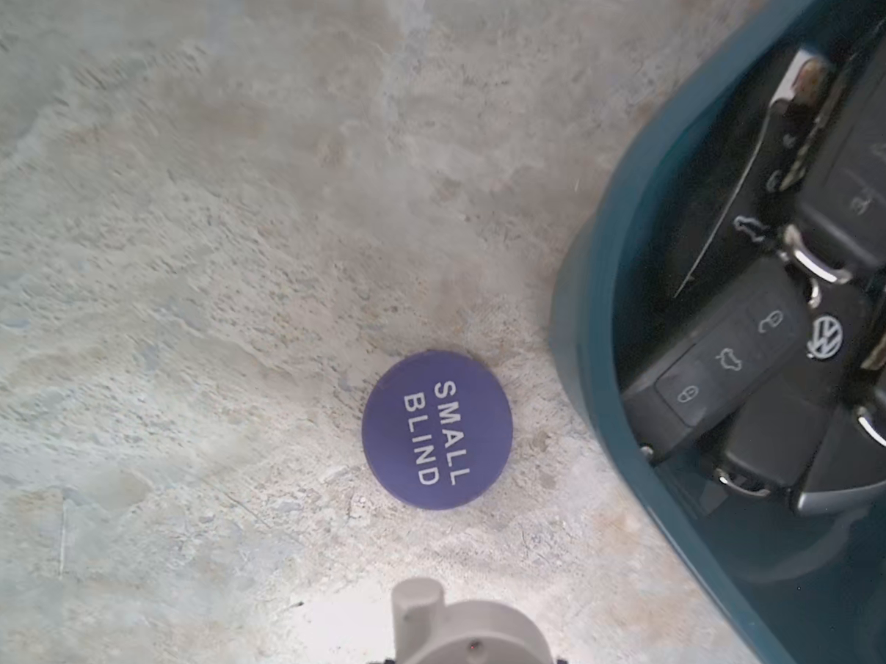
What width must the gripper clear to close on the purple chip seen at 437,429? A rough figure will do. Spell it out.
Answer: two inches
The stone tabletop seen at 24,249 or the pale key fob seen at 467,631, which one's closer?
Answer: the pale key fob
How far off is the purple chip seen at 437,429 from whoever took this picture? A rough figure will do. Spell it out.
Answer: six inches
